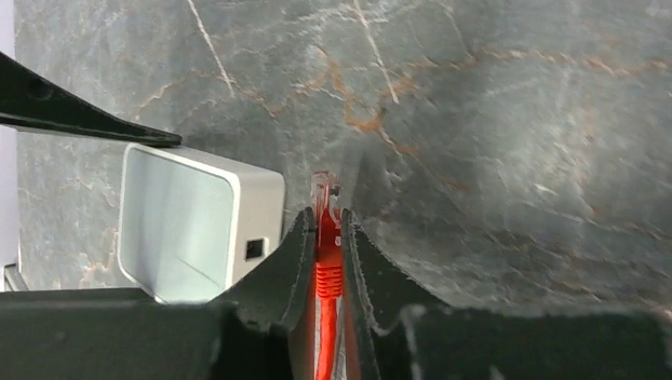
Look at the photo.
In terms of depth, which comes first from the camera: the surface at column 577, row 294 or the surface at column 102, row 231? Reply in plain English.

The surface at column 577, row 294 is closest.

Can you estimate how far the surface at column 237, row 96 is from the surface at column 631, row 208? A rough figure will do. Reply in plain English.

Close to 15 cm.

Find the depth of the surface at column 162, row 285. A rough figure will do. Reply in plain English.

The depth is 21 cm.

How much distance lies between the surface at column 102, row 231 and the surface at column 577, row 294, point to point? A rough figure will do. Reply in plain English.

I'd say 32 cm.

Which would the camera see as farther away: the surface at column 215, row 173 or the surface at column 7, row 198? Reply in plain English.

The surface at column 7, row 198 lies farther out.

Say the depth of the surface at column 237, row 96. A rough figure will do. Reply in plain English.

20 cm.

